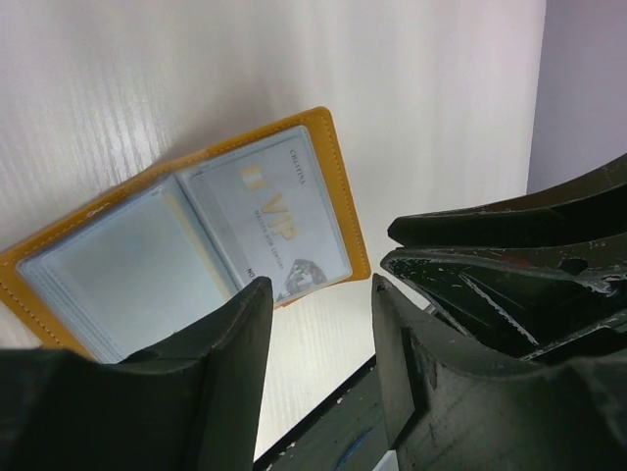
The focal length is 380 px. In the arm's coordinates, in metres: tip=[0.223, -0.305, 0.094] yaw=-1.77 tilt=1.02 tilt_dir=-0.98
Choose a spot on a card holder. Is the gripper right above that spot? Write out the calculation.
Card holder: pixel (153, 255)
Where the gripper would land: (220, 255)
Offset right in the picture ≈ -0.034 m
Offset up in the picture ≈ 0.006 m
Picture right, in the arm's axes = (cos(yaw), sin(yaw)) = (cos(-1.77), sin(-1.77)) = (-0.198, -0.980)
Picture up, in the arm's axes = (-sin(yaw), cos(yaw)) = (0.980, -0.198)
Move = offset right × picture right + offset up × picture up = -0.034 × (-0.198, -0.980) + 0.006 × (0.980, -0.198) = (0.013, 0.032) m
Goal = tip + move = (0.223, -0.305) + (0.013, 0.032) = (0.236, -0.273) m
Distance to move = √(0.013² + 0.032²) = 0.035 m
Lined up (within 0.02 m)? 0.035 ≥ 0.02, so no
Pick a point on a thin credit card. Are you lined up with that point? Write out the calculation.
Thin credit card: pixel (260, 198)
Where the gripper would land: (220, 255)
Offset right in the picture ≈ 0.014 m
Offset up in the picture ≈ 0.028 m
Picture right, in the arm's axes = (cos(yaw), sin(yaw)) = (cos(-1.77), sin(-1.77)) = (-0.198, -0.980)
Picture up, in the arm's axes = (-sin(yaw), cos(yaw)) = (0.980, -0.198)
Move = offset right × picture right + offset up × picture up = 0.014 × (-0.198, -0.980) + 0.028 × (0.980, -0.198) = (0.025, -0.019) m
Goal = tip + move = (0.223, -0.305) + (0.025, -0.019) = (0.248, -0.324) m
Distance to move = √(0.025² + (-0.019)²) = 0.031 m
Lined up (within 0.02 m)? 0.031 ≥ 0.02, so no
